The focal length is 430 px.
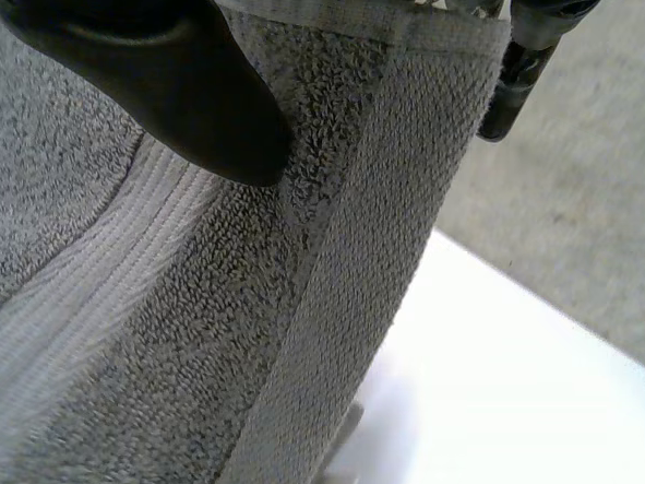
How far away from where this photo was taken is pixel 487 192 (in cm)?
62.7

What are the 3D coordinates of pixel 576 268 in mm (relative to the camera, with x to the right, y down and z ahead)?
(350, 36, 588)

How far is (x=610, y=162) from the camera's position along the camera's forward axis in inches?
21.10

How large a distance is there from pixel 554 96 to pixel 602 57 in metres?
0.065

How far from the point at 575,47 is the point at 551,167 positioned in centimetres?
15.0

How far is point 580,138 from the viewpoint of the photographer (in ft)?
1.792

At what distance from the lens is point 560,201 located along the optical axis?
578mm

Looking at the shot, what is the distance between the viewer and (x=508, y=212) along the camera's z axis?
619 mm

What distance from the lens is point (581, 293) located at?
59.5 cm

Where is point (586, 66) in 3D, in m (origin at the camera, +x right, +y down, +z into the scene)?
(0.327, -0.218, 0.521)

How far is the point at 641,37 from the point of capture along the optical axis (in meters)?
0.486

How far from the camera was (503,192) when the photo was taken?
24.22 inches

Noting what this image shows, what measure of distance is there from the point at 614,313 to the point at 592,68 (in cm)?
32.2

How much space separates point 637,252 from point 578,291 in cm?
8.8

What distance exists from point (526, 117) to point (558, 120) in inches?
1.53

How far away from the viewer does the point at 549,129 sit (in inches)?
22.14

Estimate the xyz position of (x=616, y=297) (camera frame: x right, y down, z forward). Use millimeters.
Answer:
(393, 74, 572)
